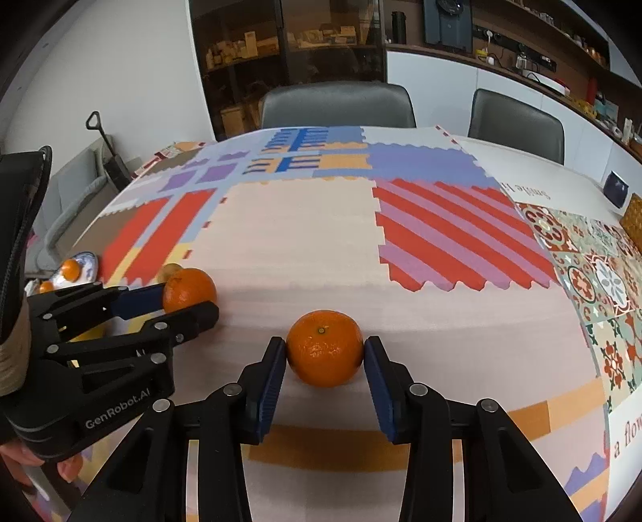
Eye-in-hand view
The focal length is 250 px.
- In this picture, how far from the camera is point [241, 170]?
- Approximately 34.6 centimetres.
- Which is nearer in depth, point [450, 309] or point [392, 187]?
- Point [450, 309] sits closer.
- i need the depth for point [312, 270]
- Its depth is about 19.3 centimetres.
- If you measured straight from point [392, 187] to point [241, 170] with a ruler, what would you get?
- It's about 23.1 centimetres.
